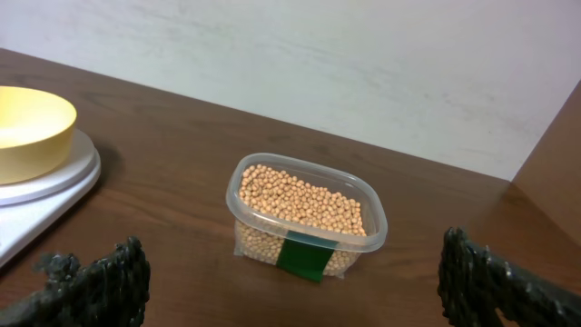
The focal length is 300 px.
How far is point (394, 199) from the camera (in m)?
0.48
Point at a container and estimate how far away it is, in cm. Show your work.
Position in the image: (257, 226)
Edges: (226, 197), (385, 236)
Span in the image = √((385 − 226)² + (236 − 197)²) = 164 px
Real span ≈ 14.8 cm
Distance = focal length × real span / span in the image = 300 × 14.8 / 164 = 27.1 cm
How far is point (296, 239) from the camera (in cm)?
25.5
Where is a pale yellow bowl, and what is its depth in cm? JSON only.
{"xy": [37, 113], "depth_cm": 30.2}
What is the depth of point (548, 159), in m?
0.62
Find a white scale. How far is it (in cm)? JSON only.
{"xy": [37, 199], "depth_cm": 26.5}
